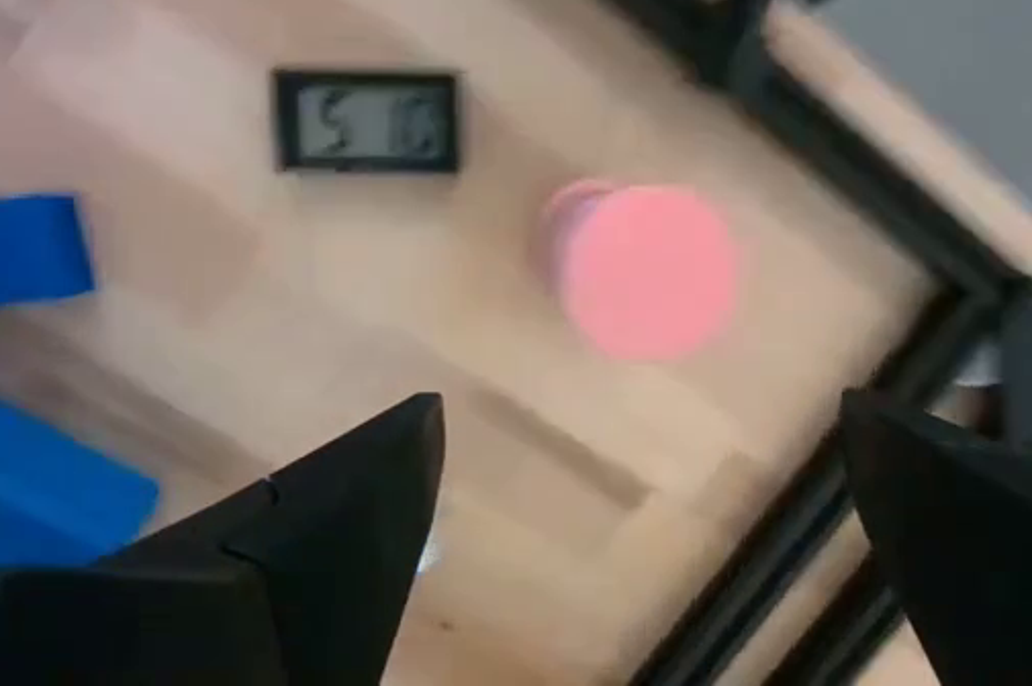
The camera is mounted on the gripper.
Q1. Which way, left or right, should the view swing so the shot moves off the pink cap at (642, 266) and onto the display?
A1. Left

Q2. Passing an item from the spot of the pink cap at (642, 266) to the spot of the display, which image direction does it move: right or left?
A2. Left

